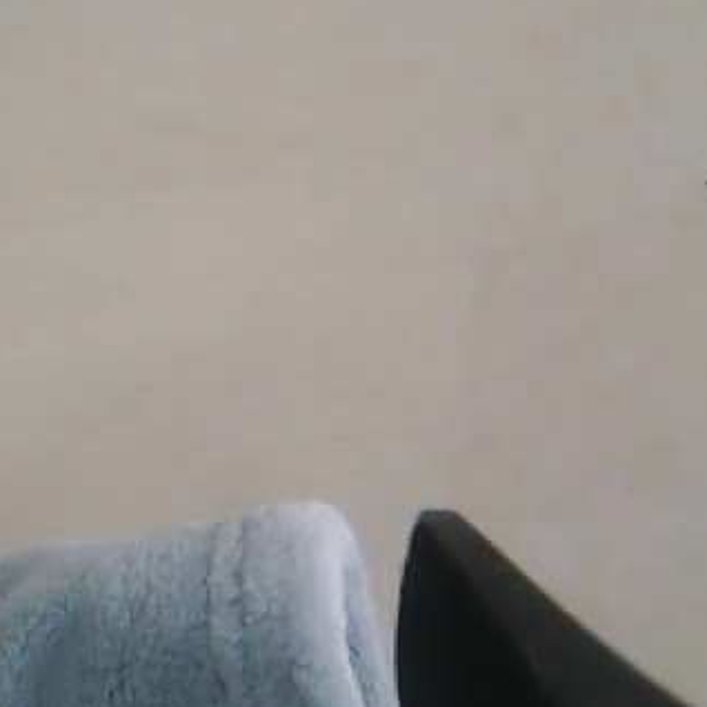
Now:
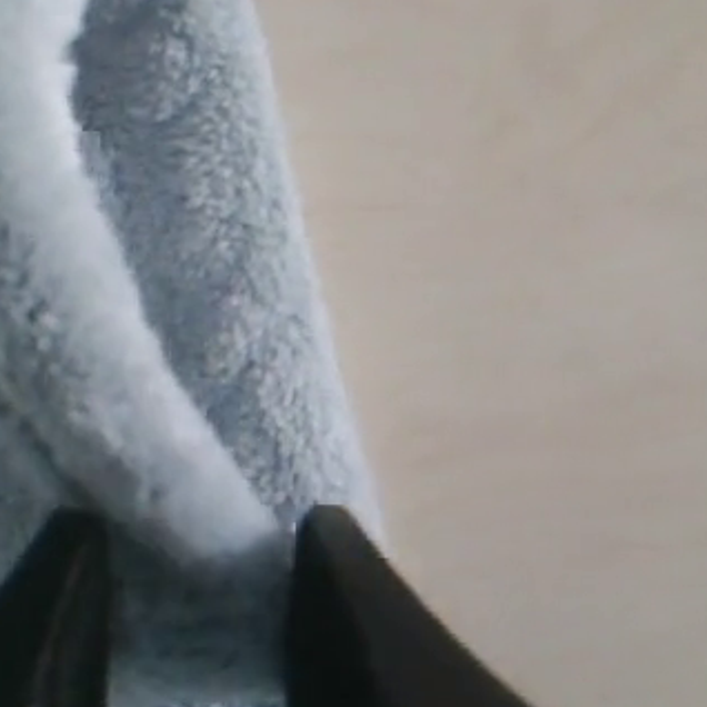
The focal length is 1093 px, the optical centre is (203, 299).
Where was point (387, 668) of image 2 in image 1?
on the gripper
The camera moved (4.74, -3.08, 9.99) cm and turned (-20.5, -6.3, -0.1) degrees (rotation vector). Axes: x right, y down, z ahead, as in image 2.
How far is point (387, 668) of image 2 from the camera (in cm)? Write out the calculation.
In image 1: it moves with the camera, so can't triangulate
Depth ≈ 8.6 cm
